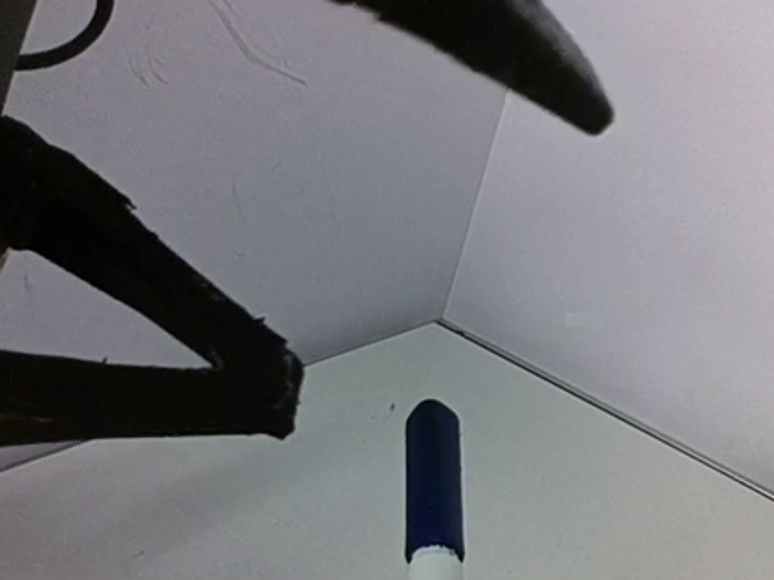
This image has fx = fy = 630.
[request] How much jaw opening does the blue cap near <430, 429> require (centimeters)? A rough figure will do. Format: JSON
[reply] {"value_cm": 1}
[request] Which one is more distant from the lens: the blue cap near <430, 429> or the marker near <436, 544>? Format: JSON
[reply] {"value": "blue cap"}
